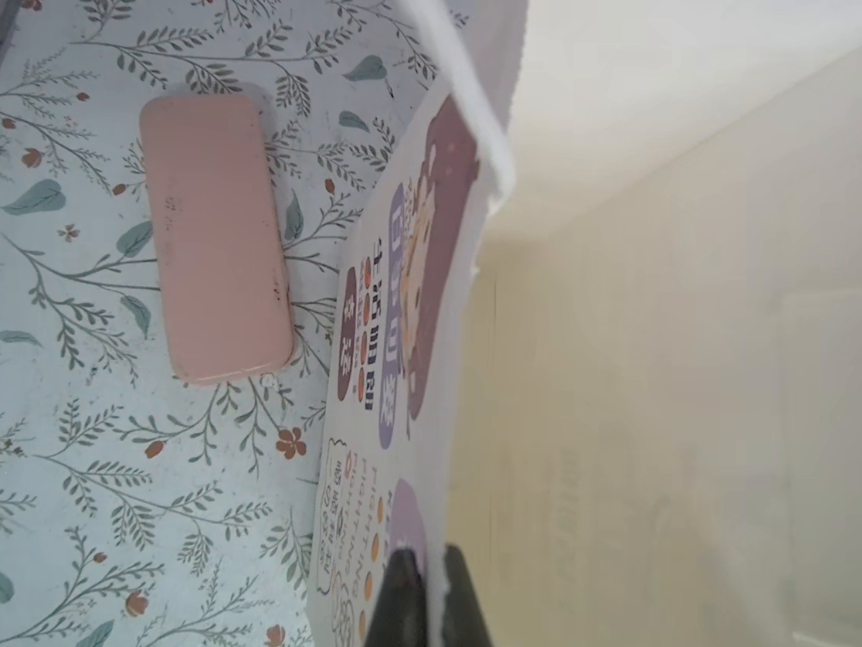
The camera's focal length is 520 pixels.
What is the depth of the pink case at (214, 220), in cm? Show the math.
Physical size ≈ 16.0 cm
Endpoints: (199, 96), (234, 377)
Size in the image = √((234 - 199)² + (377 - 96)²) = 283 px
Depth = focal length · physical size / size in the image = 520 · 16.0 / 283 = 29.4 cm
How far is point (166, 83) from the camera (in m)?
0.346
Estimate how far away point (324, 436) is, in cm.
33.2
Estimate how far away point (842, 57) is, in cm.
13.8
